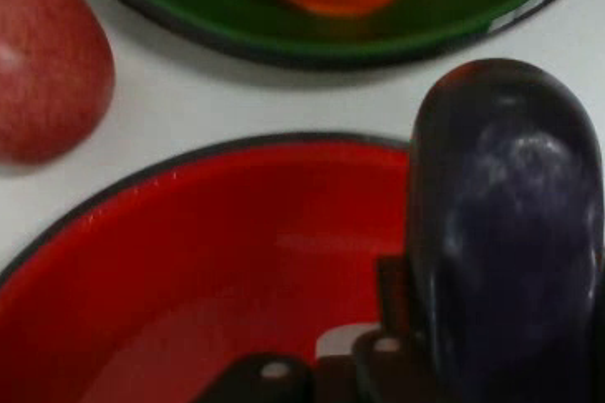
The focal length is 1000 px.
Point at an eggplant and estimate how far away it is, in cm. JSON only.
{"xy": [508, 251], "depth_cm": 16.5}
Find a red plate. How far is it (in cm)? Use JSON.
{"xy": [133, 325], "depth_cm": 31.4}
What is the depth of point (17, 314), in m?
0.290
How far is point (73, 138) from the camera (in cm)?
29.6
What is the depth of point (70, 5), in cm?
28.9
